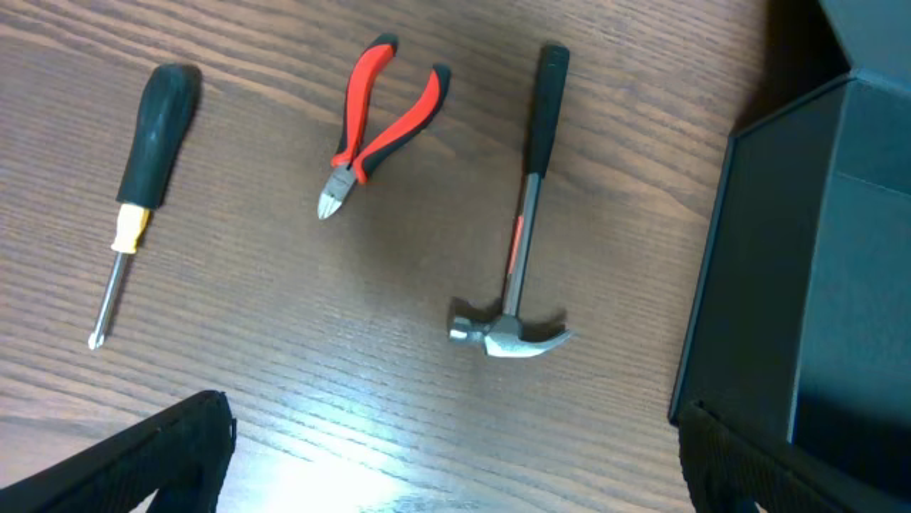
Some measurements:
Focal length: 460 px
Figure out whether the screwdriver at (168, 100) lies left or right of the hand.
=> Left.
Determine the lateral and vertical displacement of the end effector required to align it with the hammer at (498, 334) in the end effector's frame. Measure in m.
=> Right by 0.02 m, then down by 0.07 m.
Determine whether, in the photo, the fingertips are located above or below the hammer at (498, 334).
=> Below.
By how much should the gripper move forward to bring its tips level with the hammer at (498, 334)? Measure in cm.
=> Roughly 13 cm.
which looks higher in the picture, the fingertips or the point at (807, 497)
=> The fingertips.
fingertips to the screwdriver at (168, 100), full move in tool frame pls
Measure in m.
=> Left by 0.15 m, then up by 0.04 m, then forward by 0.18 m.
